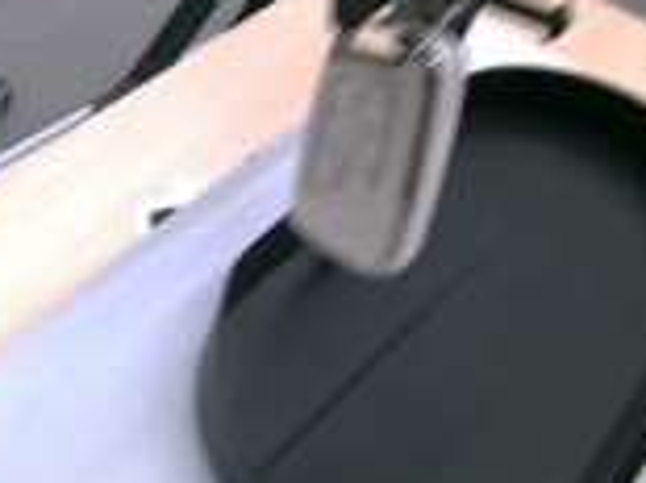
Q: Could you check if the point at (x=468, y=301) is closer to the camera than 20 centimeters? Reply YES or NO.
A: NO
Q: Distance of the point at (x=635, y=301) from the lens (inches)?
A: 16.7 inches
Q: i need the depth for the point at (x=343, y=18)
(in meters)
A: 0.212 meters
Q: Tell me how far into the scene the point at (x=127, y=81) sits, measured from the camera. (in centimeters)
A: 136.1 centimeters
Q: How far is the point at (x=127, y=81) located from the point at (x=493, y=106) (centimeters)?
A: 97.3 centimeters
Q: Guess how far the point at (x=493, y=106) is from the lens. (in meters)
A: 0.486 meters
